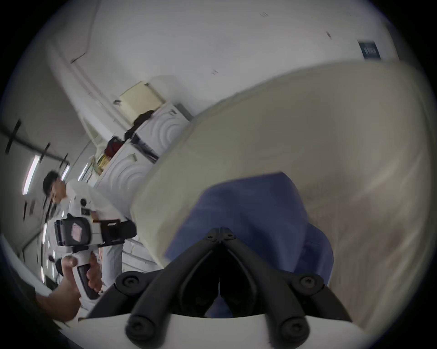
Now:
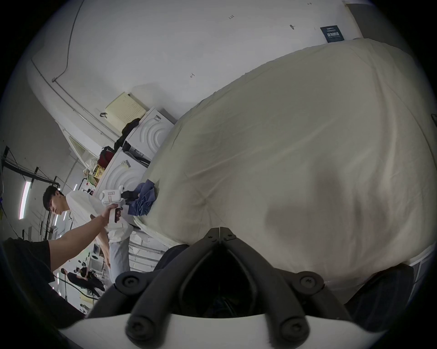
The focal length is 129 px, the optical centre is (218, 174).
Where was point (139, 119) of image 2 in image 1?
[153, 112]
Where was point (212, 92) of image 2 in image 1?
[233, 92]
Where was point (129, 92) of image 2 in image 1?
[146, 82]
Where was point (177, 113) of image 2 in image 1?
[195, 109]
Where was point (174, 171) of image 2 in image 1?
[175, 182]
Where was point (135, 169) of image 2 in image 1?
[141, 164]
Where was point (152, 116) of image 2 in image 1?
[167, 110]
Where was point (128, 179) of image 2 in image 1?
[133, 174]
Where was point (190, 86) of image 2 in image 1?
[211, 83]
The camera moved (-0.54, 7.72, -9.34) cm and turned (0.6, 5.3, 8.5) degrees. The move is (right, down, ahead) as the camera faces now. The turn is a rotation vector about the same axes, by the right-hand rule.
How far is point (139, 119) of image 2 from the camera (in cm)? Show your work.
Same point in image 1: (153, 112)
Lens distortion: too large to triangulate
Estimated depth ≈ 116.2 cm
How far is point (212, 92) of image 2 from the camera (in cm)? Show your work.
Same point in image 1: (233, 92)
Lens distortion: too large to triangulate
Estimated depth ≈ 110.8 cm
